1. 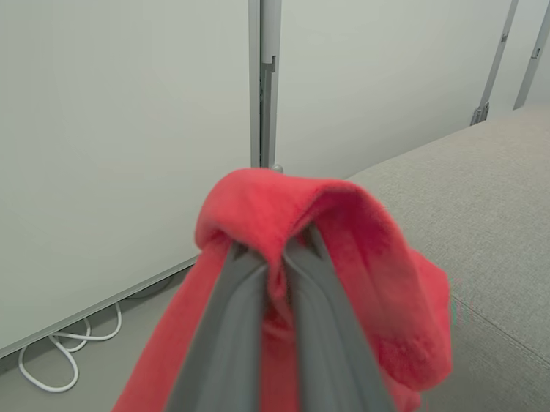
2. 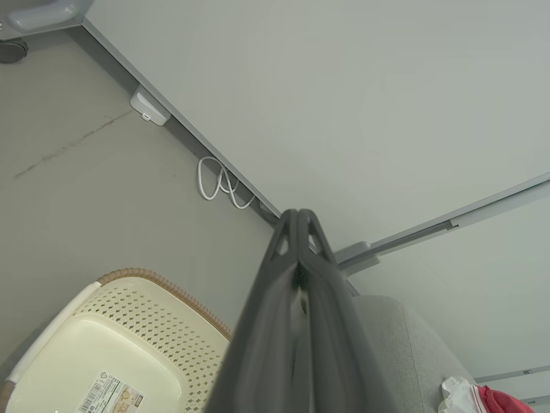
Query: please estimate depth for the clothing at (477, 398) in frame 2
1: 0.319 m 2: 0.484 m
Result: 2: 0.484 m
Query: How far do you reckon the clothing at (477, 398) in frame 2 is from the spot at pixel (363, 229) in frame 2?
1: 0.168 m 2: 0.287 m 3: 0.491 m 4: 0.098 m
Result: 3: 0.491 m
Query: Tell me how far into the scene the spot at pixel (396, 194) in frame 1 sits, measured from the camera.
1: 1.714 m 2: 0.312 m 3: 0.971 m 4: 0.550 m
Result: 4: 0.550 m
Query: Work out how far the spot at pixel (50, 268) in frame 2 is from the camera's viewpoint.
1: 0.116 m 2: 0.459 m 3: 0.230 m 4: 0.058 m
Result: 2: 0.459 m
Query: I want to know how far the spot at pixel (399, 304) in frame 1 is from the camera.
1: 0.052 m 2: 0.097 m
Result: 2: 0.097 m
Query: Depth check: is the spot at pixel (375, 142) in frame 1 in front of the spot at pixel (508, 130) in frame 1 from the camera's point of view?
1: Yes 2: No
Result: 2: No
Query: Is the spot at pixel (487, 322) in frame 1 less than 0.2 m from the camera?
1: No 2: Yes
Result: 1: No
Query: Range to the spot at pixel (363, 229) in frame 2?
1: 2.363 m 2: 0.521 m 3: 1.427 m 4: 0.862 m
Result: 4: 0.862 m
